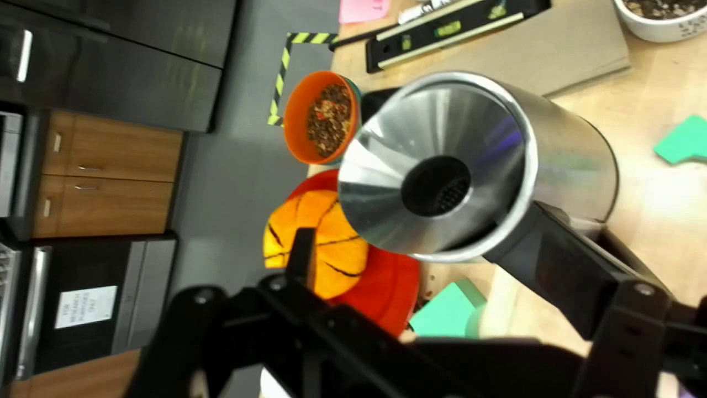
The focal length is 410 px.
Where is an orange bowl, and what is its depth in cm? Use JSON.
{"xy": [298, 122], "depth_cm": 55.6}
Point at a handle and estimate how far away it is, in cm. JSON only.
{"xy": [558, 265], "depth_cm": 14.5}
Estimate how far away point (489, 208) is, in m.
0.223
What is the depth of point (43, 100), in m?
1.817
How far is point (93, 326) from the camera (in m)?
2.291
